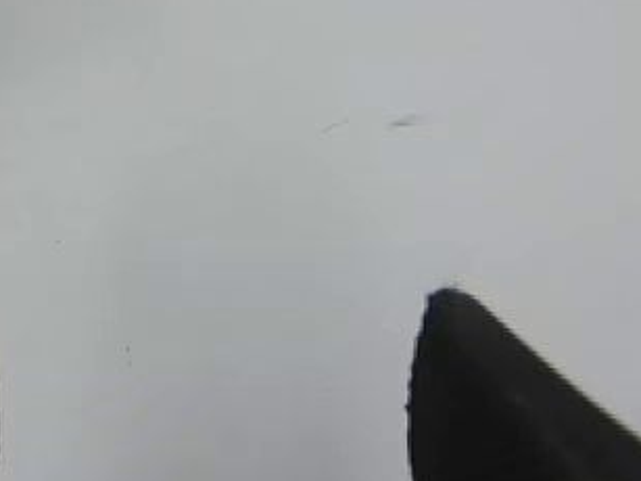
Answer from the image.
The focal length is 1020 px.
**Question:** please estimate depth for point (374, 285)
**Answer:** 38.3 centimetres

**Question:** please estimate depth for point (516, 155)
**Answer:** 42.1 centimetres

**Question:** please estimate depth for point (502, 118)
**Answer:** 42.9 centimetres

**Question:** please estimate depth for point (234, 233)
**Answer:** 38.3 centimetres

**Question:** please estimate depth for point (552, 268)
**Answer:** 39.9 centimetres

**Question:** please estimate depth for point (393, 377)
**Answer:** 36.7 centimetres

